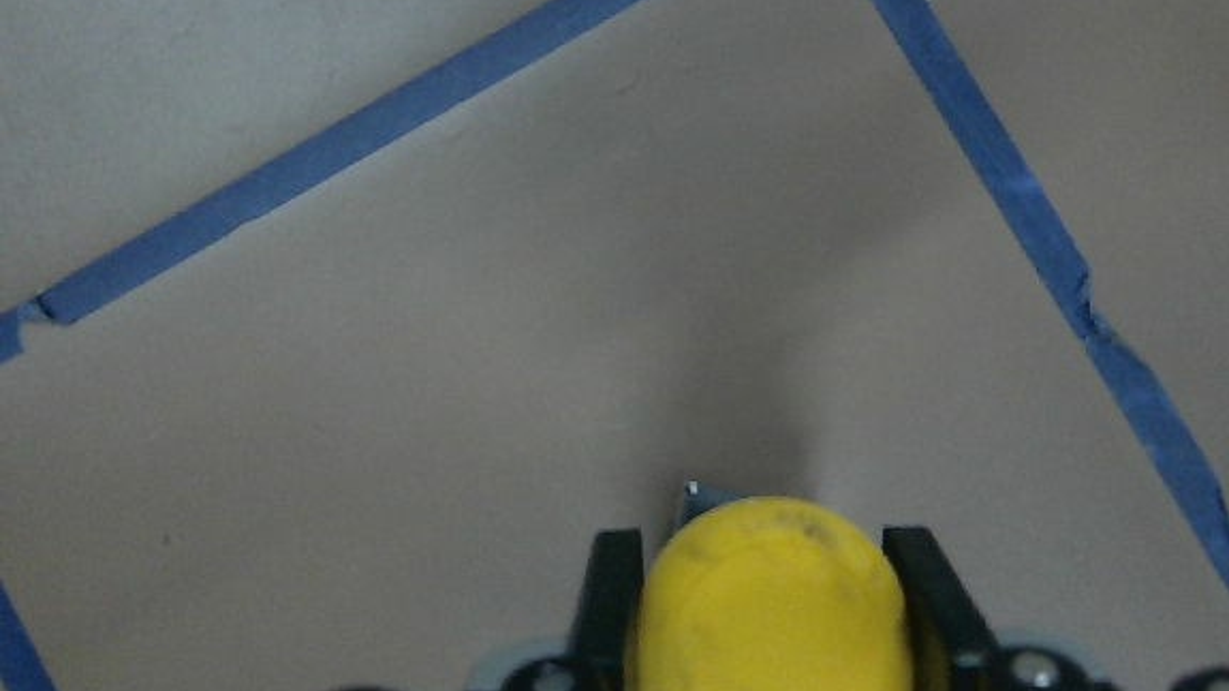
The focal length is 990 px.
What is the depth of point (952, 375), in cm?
21.1
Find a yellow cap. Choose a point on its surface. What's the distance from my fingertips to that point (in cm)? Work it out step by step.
Where the fingertips would meet: at (761, 591), depth ≈ 16.0 cm
Yellow cap: at (772, 627), depth ≈ 13.3 cm
Ahead = object depth − fingertip depth = 13.3 − 16.0 = -2.7 cm
Right of the fingertips ≈ -0.1 cm
Down from the fingertips ≈ -0.5 cm
Straight-line distance = √(ahead² + right² + down²) = √((-2.7)² + (-0.1)² + (-0.5)²) = 2.7 cm
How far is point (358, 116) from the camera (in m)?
0.220
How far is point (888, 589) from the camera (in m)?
0.138
